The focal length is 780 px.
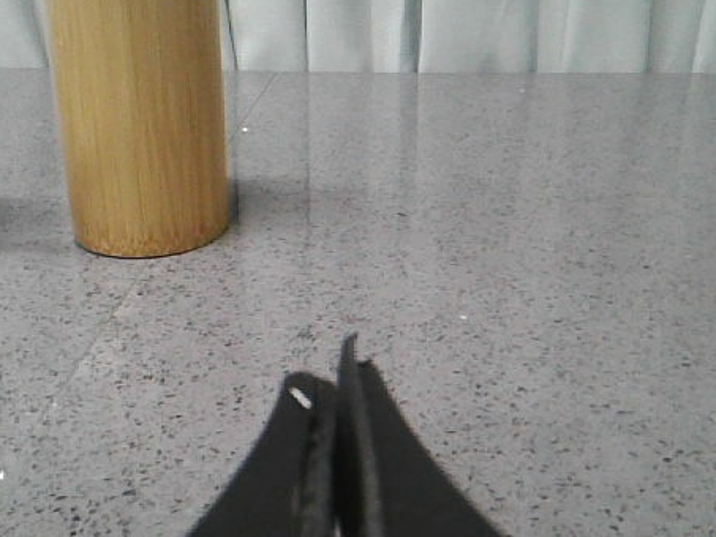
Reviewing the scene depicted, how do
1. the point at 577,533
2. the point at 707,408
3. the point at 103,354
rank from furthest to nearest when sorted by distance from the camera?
the point at 103,354, the point at 707,408, the point at 577,533

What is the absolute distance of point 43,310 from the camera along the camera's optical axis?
0.332 metres

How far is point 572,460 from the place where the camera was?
0.253 metres

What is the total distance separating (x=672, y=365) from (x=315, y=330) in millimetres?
136

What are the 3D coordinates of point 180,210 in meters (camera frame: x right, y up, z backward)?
(-0.086, 0.028, -0.374)

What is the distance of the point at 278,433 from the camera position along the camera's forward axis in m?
0.094

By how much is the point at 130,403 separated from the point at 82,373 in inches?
1.12

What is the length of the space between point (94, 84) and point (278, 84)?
1.249 feet

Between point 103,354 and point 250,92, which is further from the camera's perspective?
point 250,92

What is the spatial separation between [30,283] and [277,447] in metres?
0.299

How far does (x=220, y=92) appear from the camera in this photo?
1.239 ft

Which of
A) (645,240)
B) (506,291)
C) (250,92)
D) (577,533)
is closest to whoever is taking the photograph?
(577,533)

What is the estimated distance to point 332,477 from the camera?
9.4 cm

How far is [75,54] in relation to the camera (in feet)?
1.100

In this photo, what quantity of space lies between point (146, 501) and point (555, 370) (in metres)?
0.153

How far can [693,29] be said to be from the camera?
71.8cm

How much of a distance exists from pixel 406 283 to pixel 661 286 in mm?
112

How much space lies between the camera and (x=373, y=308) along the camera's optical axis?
13.26 inches

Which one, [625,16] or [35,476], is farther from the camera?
[625,16]

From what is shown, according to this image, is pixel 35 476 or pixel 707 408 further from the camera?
pixel 707 408

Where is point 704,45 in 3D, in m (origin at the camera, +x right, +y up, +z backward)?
(0.314, 0.204, -0.719)

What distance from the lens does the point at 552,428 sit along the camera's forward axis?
0.267 m

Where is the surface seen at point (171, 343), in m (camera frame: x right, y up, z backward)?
(-0.075, -0.030, -0.310)
